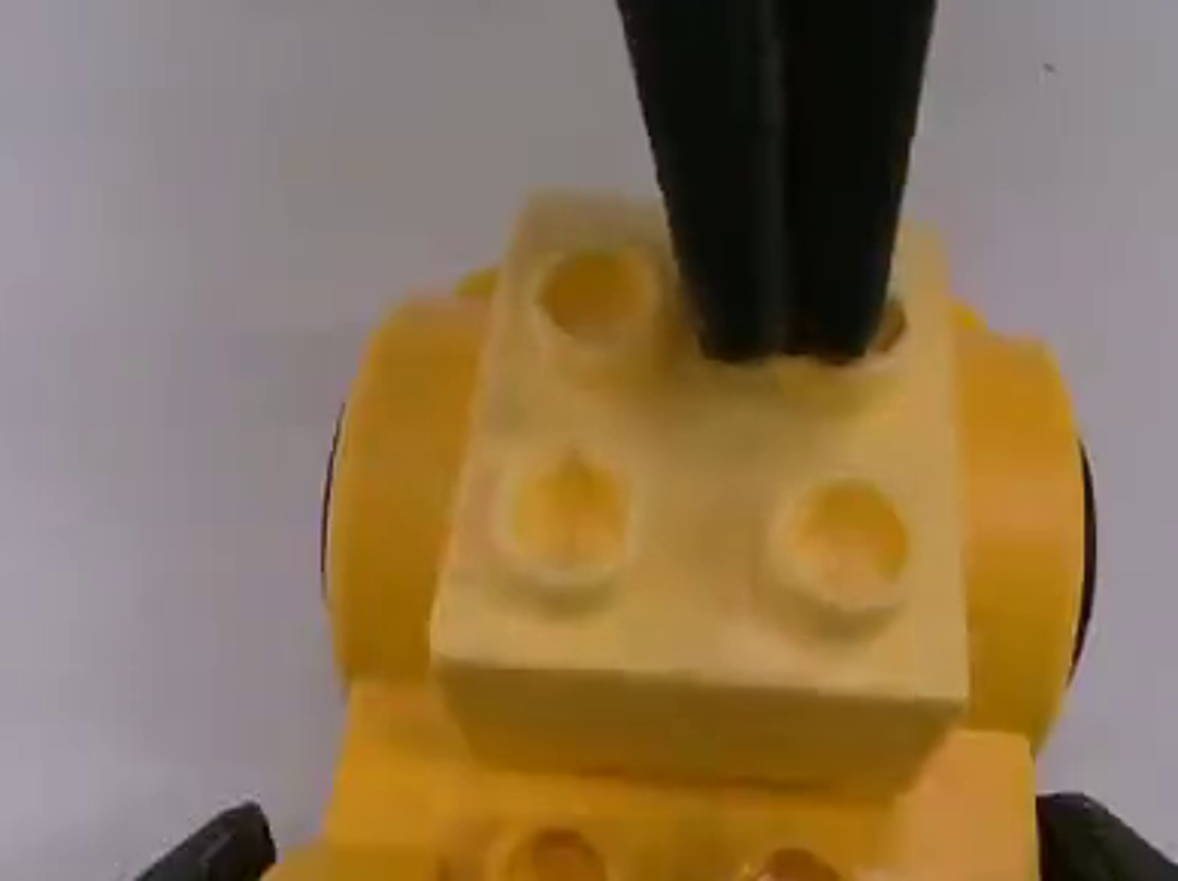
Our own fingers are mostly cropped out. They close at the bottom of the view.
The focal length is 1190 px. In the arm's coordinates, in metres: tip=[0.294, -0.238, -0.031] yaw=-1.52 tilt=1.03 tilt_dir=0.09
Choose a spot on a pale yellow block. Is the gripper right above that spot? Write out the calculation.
Pale yellow block: pixel (701, 664)
Where the gripper would land: (655, 867)
Error right in the picture ≈ 0.004 m
Error up in the picture ≈ 0.003 m
Picture right, in the arm's axes = (cos(yaw), sin(yaw)) = (cos(-1.52), sin(-1.52)) = (0.051, -0.999)
Picture up, in the arm's axes = (-sin(yaw), cos(yaw)) = (0.999, 0.051)
Move = error right × picture right + error up × picture up = 0.004 × (0.051, -0.999) + 0.003 × (0.999, 0.051) = (0.003, -0.004) m
Target = tip + move = (0.294, -0.238) + (0.003, -0.004) = (0.297, -0.242) m
Length of the move = √(0.003² + (-0.004)²) = 0.005 m
Lined up (within 0.02 m)? 0.005 < 0.02, so yes
